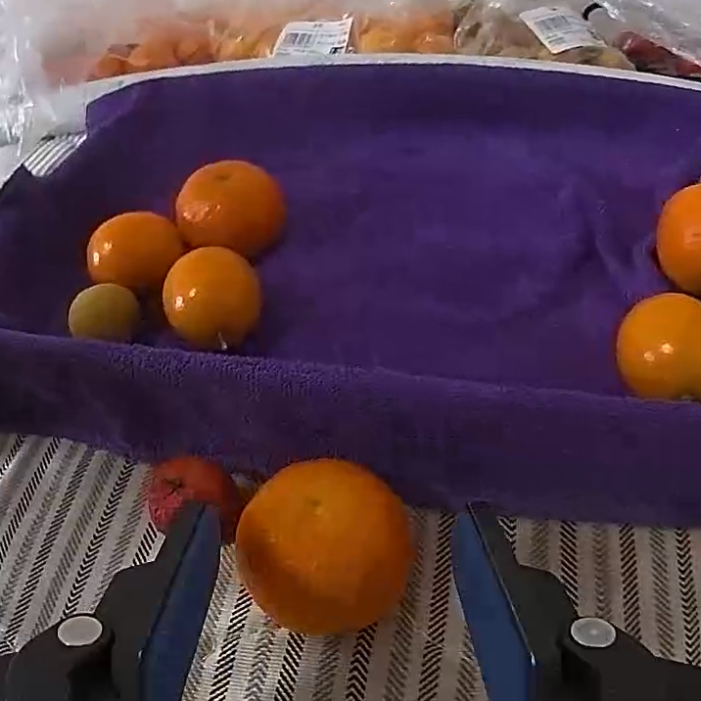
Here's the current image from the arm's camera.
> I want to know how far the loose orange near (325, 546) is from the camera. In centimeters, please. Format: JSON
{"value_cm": 11.9}
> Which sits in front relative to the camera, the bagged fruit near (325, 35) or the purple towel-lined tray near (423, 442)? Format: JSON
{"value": "purple towel-lined tray"}
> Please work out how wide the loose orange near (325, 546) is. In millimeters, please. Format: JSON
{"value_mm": 39}
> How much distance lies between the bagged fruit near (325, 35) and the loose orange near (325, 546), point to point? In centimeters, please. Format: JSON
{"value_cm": 33.6}
